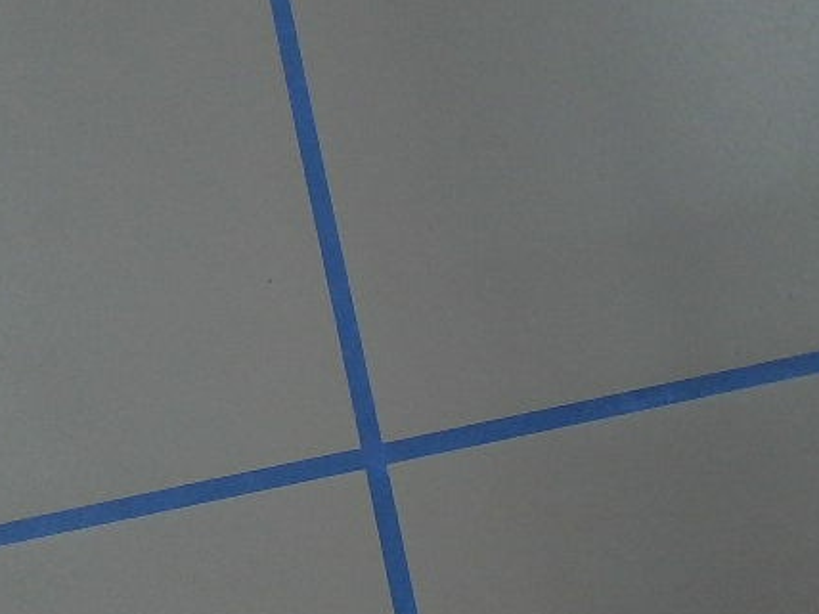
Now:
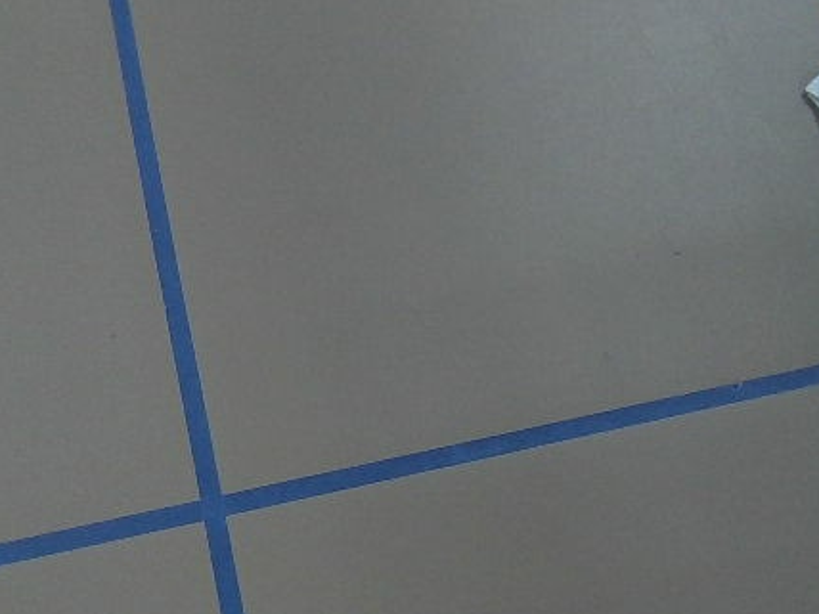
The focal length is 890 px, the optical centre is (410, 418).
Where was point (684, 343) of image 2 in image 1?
out of view
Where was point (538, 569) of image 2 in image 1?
[714, 524]
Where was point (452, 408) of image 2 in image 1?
[621, 354]
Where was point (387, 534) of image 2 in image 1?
[553, 486]
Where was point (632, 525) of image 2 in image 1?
[817, 479]
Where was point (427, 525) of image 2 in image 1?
[595, 476]
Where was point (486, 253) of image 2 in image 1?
[657, 187]
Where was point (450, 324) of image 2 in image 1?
[618, 264]
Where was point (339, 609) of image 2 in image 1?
[504, 561]
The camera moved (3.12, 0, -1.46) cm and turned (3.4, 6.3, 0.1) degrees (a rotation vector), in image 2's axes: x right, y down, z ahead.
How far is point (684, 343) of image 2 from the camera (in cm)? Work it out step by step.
In image 1: out of view, so can't triangulate
Depth ≈ 45.9 cm
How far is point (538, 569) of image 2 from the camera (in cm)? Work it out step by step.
In image 1: (714, 524)
Lens distortion: small
Corrected for the turn = (714, 524) rotated by (-3.4, -6.3, -0.1) degrees = (611, 574)
Disparity in x = 611 − 538 = 73 px
Pixels from centre = 611 − 410 = 201 px
Depth = (focal length × move right − pixels from centre × move ahead) ÷ disparity = (890 × 3.12 − 201 × (-1.46)) ÷ 73 = (2776.8 − (-293.46)) ÷ 73 = 3070.26 ÷ 73 = 42.1 cm
